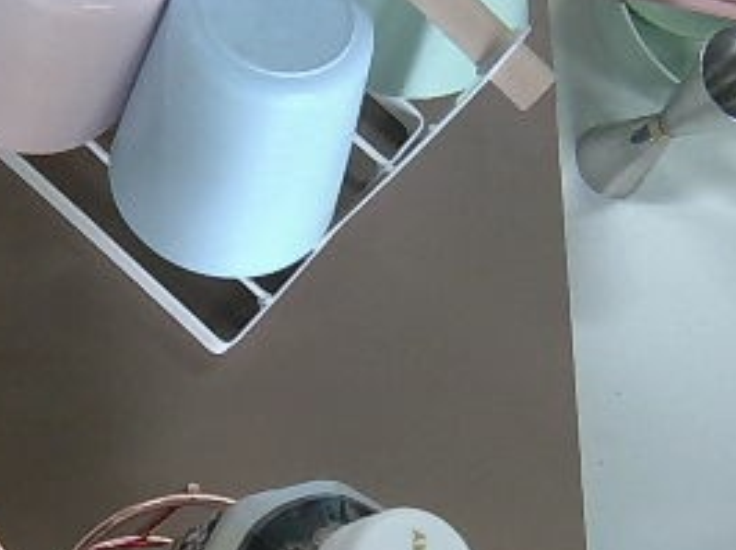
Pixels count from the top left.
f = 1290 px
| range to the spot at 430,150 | 547 millimetres |
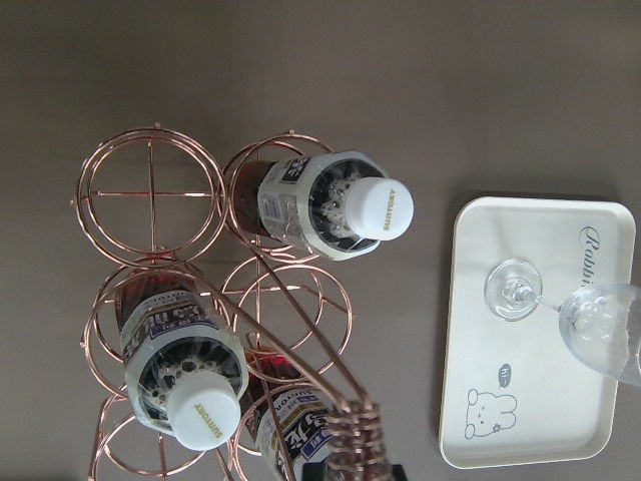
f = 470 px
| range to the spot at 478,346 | 521 millimetres |
